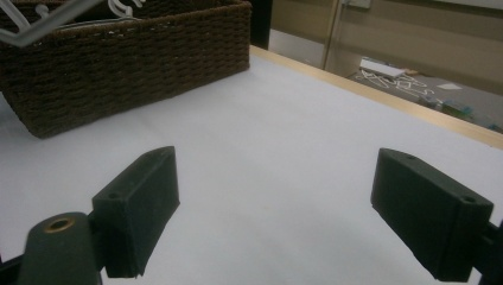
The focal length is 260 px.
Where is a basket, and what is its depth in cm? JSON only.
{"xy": [96, 70], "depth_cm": 33.5}
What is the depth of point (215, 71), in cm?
47.1
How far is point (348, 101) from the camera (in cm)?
43.9
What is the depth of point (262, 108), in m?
0.41
